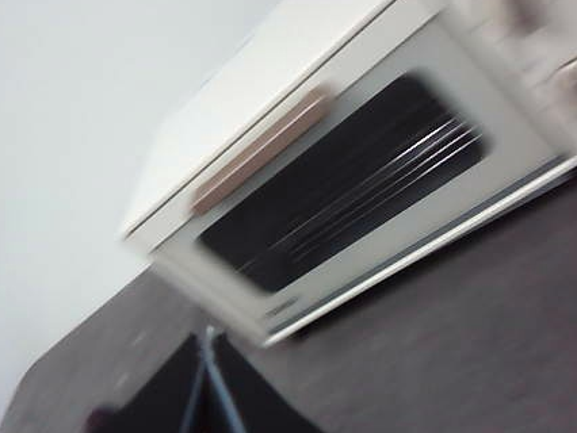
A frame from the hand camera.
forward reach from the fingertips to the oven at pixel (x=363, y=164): 30.8 centimeters
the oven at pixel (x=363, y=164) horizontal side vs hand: right
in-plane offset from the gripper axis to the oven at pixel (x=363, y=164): right by 11.0 centimeters / down by 4.2 centimeters
